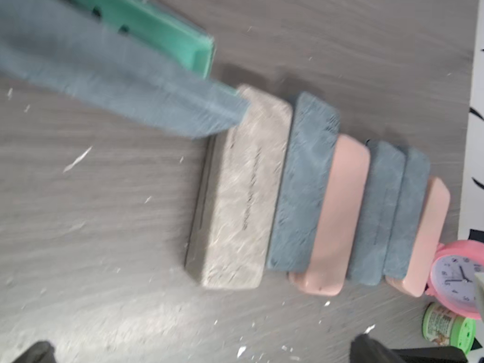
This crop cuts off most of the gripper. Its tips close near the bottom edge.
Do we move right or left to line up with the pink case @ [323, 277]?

Right.

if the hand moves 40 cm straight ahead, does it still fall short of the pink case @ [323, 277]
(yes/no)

No.

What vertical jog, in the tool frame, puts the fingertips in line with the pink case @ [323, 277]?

14.9 cm down.

